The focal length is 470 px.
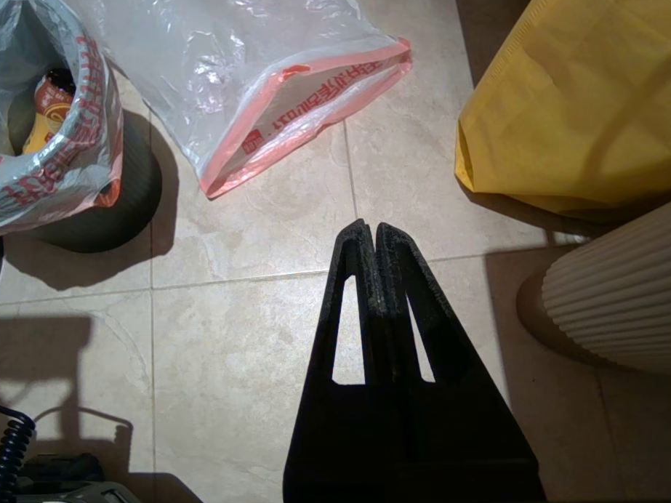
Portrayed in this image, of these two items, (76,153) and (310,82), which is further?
(310,82)

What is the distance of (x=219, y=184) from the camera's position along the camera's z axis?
2.237 ft

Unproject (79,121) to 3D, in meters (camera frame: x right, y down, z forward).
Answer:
(-0.244, -0.123, 0.444)

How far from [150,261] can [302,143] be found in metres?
0.285

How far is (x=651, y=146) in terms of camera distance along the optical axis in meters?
0.460

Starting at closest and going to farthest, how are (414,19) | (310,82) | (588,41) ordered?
(588,41)
(310,82)
(414,19)

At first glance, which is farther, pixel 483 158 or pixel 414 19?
pixel 414 19

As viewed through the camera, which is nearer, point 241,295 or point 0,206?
point 0,206

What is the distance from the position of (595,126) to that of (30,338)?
76.1 cm

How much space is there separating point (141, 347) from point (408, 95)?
1.803 feet

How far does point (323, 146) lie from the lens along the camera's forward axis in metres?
0.721

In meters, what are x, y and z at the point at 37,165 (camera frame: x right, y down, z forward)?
(-0.275, -0.079, 0.429)

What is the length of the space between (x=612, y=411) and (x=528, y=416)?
0.393 feet

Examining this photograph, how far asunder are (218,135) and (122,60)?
0.627 ft

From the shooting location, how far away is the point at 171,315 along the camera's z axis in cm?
66.0

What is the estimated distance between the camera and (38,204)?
17.66 inches

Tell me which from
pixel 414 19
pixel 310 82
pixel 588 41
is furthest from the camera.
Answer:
pixel 414 19

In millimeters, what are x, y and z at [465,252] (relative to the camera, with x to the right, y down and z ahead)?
(189, 1, 686)

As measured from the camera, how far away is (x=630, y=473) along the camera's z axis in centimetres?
61.7

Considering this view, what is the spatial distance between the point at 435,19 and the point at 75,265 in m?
0.683

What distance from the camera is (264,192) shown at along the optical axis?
0.704m

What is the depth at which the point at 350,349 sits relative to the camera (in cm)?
64.3

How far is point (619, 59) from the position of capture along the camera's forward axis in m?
0.418
